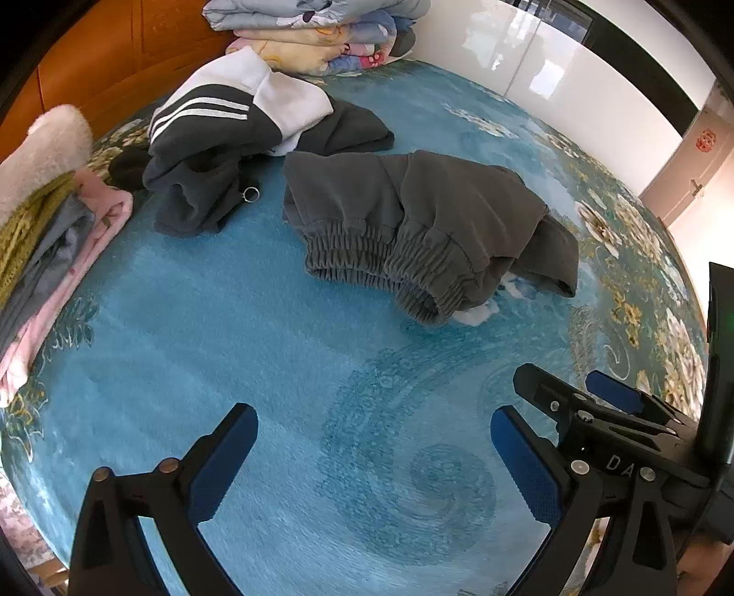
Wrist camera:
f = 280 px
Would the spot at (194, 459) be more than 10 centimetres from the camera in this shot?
No
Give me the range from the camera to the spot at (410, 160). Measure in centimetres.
The spot at (410, 160) sits about 23.0 centimetres away.
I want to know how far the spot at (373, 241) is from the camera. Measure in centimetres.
Roughly 22.9 centimetres.
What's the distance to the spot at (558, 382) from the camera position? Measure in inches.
Estimated at 4.7 inches.
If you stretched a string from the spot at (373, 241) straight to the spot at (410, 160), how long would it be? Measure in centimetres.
It's about 9.0 centimetres.
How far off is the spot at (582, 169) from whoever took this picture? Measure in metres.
About 0.642 metres from the camera.
